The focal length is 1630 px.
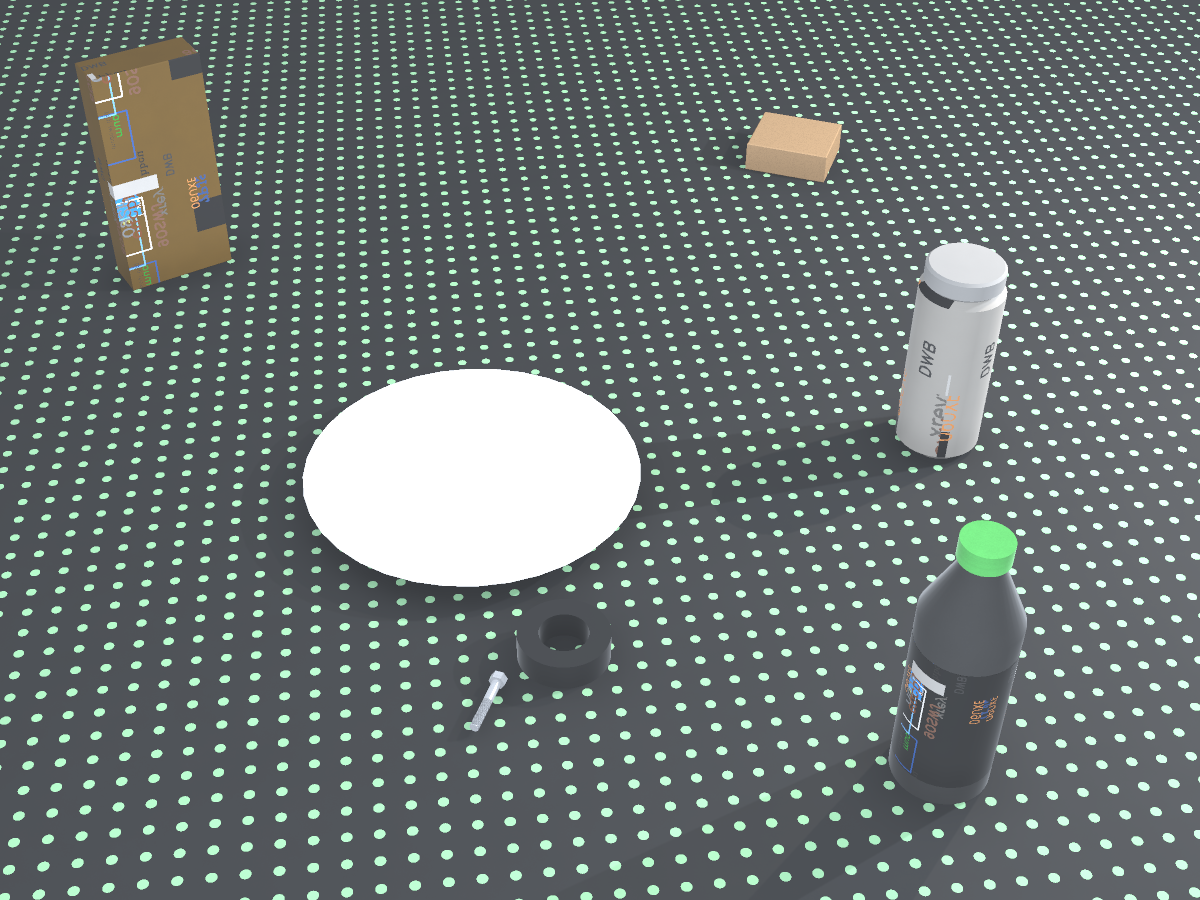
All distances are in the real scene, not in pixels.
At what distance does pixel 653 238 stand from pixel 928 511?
1.313 ft

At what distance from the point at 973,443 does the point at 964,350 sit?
0.309 feet

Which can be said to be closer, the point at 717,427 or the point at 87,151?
the point at 717,427

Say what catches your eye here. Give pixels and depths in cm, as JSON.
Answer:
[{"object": "plate", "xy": [471, 477], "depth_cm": 115.8}, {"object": "bottle", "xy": [959, 670], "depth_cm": 87.4}]

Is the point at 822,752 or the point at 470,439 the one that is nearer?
the point at 822,752

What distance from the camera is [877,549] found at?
111.1 cm

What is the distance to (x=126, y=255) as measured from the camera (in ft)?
4.334

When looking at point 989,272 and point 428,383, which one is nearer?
point 989,272

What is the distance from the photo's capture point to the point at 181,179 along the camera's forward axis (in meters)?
1.312

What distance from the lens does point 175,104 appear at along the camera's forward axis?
1273mm

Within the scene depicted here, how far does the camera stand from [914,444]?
46.48 inches

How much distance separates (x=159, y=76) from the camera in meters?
1.252

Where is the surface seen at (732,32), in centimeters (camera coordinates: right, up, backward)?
(14.1, 44.5, -173.5)

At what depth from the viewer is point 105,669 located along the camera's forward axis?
101.8 centimetres

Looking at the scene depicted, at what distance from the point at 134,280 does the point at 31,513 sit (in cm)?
27.8

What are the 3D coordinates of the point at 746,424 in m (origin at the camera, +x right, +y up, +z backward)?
(0.109, 0.019, -1.215)

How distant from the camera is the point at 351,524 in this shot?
43.51 inches

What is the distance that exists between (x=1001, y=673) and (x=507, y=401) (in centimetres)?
46.9
